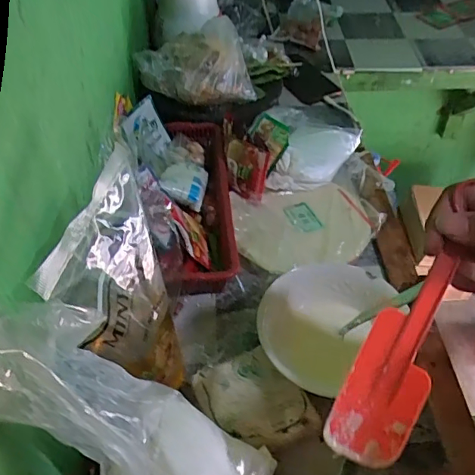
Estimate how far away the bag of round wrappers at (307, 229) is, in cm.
64.3
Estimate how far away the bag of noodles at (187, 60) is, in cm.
79.5
